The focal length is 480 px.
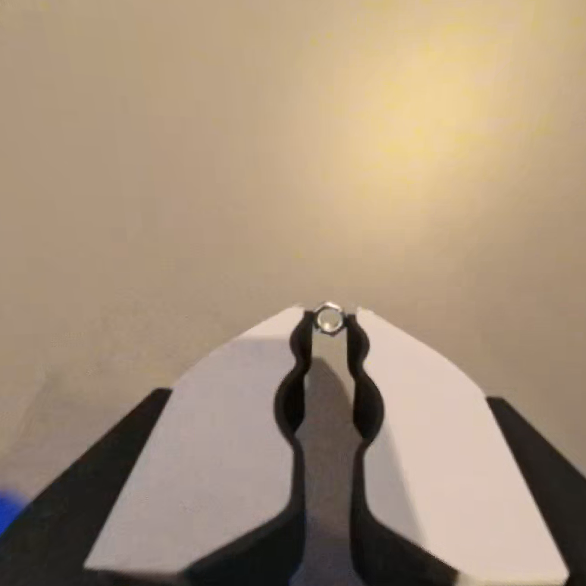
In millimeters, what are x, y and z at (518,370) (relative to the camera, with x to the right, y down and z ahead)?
(128, 45, 255)

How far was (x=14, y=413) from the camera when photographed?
28.8 centimetres

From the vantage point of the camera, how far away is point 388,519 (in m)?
0.066

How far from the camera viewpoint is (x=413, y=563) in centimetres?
6.1

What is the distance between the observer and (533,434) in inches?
3.17

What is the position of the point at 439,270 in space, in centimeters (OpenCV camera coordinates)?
(8.2, -1.0, 25.8)

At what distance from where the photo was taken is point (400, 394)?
0.299ft

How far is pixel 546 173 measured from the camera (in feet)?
0.817

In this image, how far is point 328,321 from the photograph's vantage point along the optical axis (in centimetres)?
16.6

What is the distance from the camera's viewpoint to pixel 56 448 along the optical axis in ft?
0.941

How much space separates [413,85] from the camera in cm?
25.5
